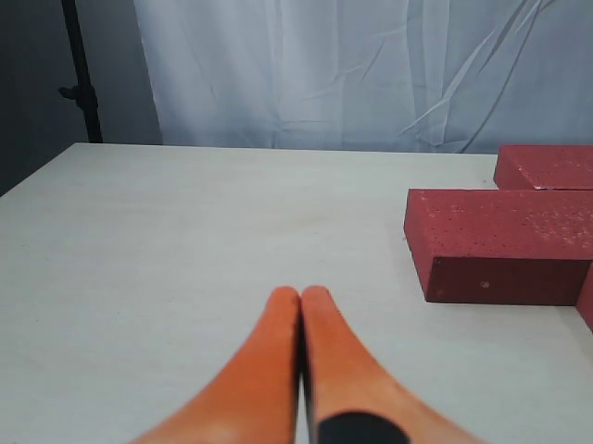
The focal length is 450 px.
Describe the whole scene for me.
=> A pale tabletop fills most of the view, with dark red rectangular blocks at its right side. Two orange gripper fingers come in from the bottom edge, close together. Behind the table hangs a light bluish sheet, with a dark pole at the upper left.
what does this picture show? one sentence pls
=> It shows an orange two-finger gripper over a pale table with dark red blocks on the right and a wrinkled sheet hanging behind.
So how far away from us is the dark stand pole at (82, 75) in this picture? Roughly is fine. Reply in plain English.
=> That's 0.71 m.
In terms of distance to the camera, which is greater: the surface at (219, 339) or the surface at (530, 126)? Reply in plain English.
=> I'd go with the surface at (530, 126).
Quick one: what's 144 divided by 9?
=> 144 divided by 9 is 16.
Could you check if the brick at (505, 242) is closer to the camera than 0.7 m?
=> Yep
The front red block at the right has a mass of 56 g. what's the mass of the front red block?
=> 56 g
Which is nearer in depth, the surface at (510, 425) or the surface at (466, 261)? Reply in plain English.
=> The surface at (510, 425).
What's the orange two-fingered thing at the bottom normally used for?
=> Gripping and picking up objects
